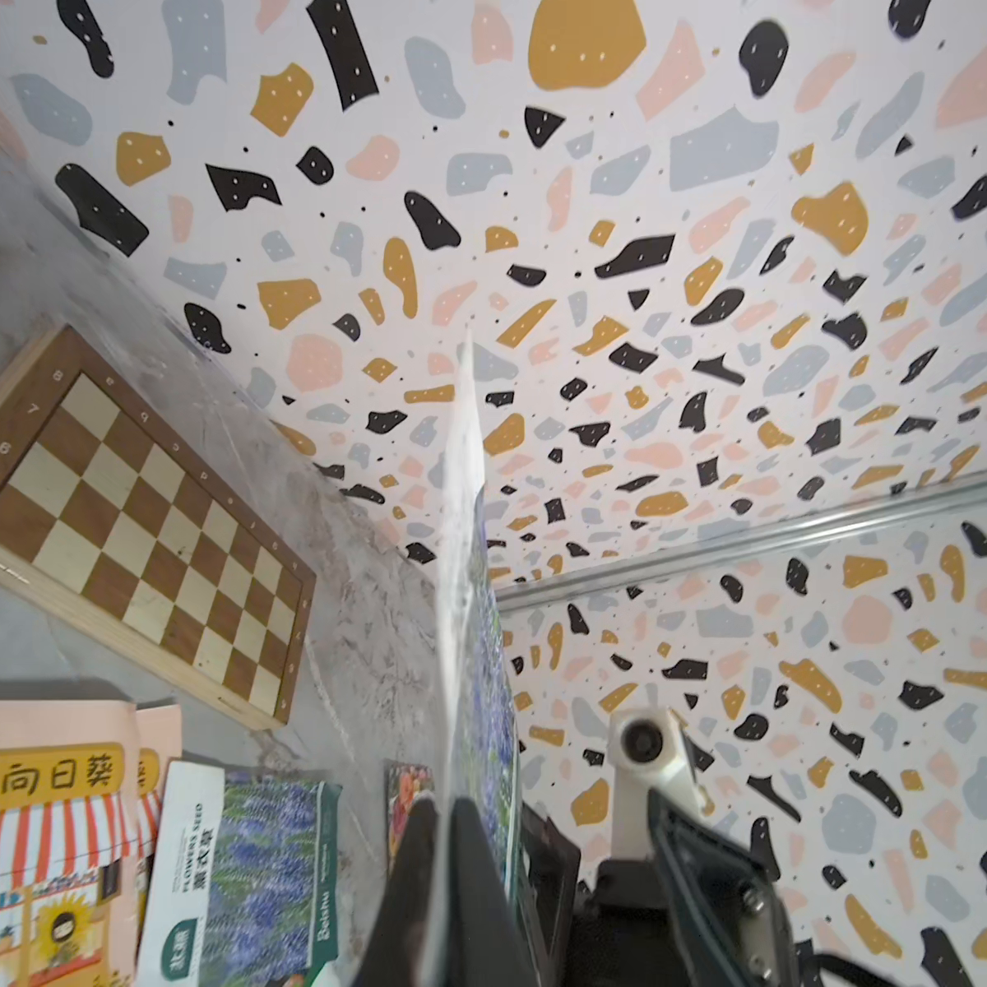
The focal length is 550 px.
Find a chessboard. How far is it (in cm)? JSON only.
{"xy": [63, 491], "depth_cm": 27.5}
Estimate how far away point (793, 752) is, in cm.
70.8
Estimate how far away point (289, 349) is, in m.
0.48
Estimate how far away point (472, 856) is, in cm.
7.9
